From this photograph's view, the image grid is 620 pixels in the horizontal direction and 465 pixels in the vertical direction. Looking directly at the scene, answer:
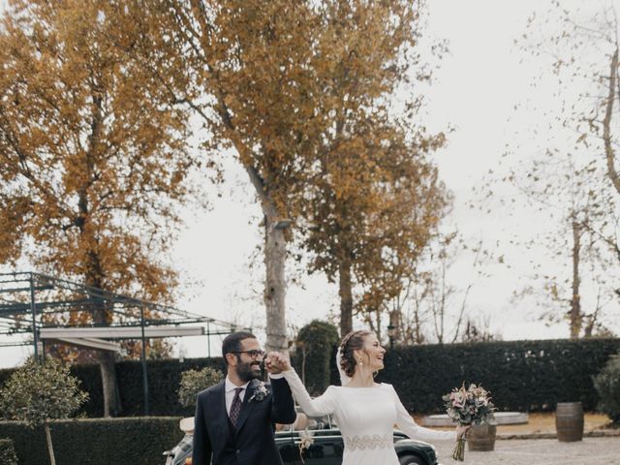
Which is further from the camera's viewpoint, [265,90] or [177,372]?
[177,372]

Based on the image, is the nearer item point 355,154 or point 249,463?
point 249,463

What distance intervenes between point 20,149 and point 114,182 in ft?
11.5

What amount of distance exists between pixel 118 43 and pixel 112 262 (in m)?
9.23

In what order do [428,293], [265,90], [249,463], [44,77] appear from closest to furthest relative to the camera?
[249,463] < [265,90] < [44,77] < [428,293]

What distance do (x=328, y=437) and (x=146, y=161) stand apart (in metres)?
23.5

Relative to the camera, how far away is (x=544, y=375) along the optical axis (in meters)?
31.7

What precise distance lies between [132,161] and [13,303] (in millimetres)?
10220

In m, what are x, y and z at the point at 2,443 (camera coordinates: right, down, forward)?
(-6.11, 4.18, 18.73)

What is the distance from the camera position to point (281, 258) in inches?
1004

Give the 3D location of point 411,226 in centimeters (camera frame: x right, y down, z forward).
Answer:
(349, -22, 3253)

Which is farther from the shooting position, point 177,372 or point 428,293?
point 428,293

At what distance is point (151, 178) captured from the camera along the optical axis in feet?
114

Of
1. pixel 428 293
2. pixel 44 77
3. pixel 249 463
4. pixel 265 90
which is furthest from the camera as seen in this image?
pixel 428 293

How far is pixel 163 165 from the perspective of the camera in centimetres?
3419

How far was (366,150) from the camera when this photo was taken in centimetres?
2684

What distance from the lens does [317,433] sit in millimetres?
12453

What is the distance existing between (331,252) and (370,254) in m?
1.33

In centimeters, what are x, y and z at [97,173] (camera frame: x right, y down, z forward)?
(-760, -209, 3372)

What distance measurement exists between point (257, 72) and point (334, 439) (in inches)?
538

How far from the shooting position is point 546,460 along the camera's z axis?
18.7m

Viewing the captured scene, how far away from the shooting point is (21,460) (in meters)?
19.9

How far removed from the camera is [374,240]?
32.5 m
